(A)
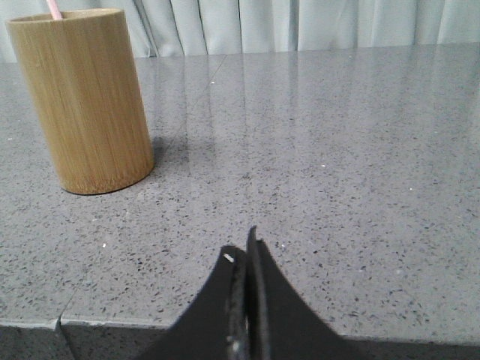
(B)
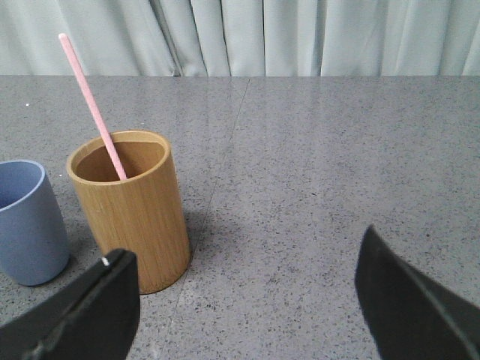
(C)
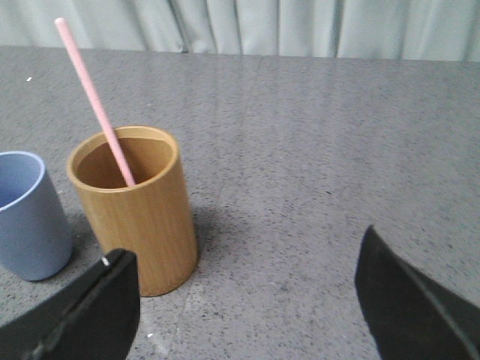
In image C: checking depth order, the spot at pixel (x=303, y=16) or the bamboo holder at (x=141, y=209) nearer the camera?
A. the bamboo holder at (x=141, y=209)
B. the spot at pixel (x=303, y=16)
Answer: A. the bamboo holder at (x=141, y=209)
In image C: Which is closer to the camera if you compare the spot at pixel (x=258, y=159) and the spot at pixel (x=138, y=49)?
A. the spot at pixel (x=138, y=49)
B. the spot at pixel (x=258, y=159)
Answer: B. the spot at pixel (x=258, y=159)
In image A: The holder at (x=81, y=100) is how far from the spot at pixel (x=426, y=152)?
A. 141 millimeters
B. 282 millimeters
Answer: B. 282 millimeters
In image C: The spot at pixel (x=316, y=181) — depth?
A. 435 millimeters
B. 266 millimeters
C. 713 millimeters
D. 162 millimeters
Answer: A. 435 millimeters
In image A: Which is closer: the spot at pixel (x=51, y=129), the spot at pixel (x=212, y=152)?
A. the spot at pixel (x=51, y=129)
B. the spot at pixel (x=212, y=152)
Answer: A. the spot at pixel (x=51, y=129)
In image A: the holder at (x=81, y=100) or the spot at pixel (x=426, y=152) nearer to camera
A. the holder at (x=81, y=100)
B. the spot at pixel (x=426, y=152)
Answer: A. the holder at (x=81, y=100)
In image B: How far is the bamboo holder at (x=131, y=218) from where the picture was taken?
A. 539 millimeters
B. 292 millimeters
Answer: B. 292 millimeters
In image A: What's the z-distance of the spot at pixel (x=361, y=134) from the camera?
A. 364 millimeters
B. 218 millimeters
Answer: A. 364 millimeters
